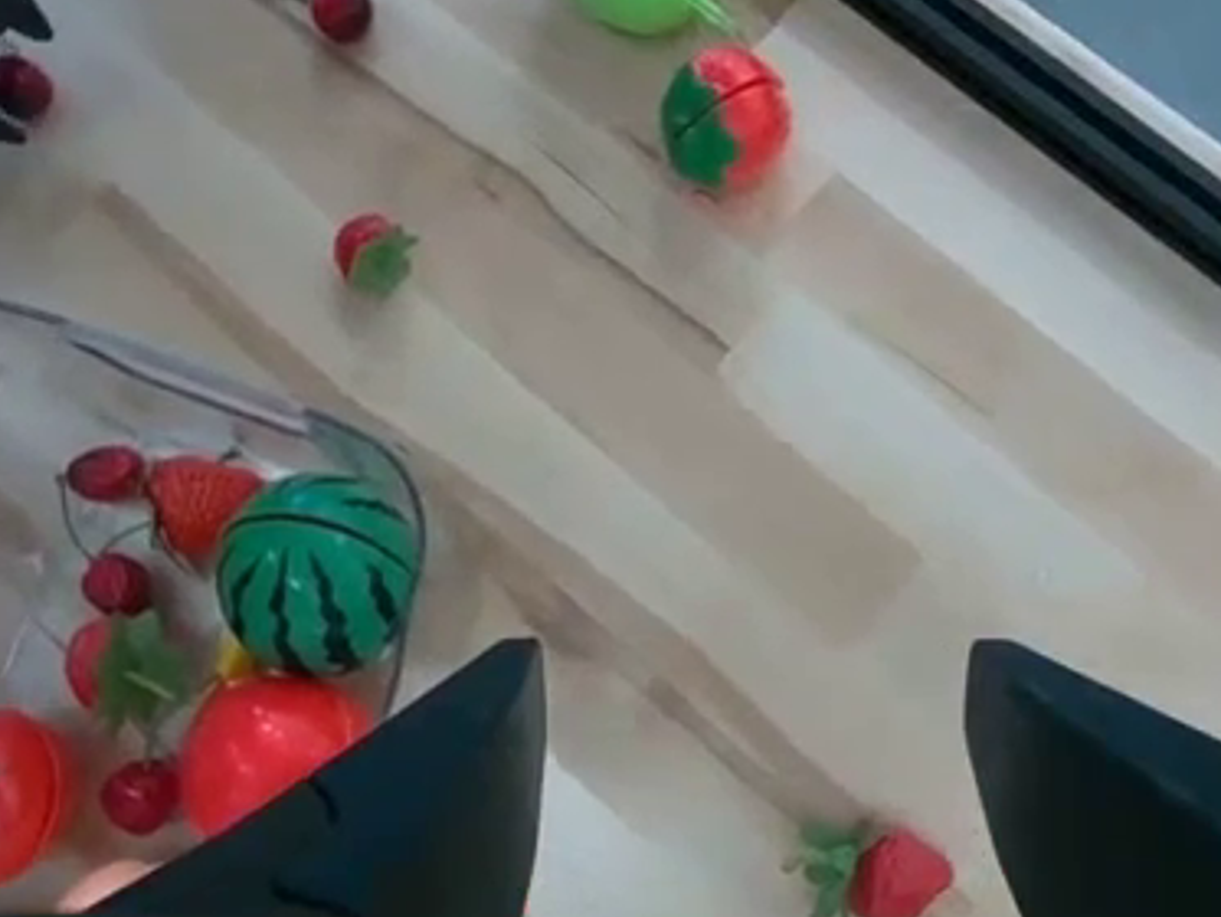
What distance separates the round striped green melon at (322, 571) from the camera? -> 30.5 cm
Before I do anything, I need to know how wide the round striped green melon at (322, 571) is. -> 5.8 cm
